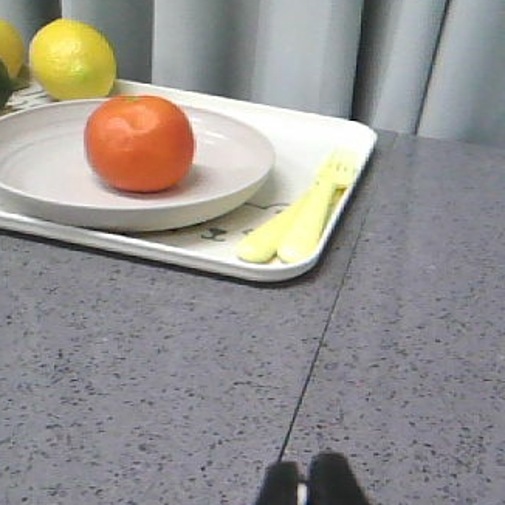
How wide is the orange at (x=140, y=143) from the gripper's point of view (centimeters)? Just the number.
6.8
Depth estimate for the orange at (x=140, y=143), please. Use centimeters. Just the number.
47.6
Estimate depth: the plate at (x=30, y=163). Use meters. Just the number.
0.534
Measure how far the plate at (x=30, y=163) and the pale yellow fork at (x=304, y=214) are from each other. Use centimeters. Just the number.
20.4
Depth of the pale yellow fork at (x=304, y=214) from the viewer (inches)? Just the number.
18.9
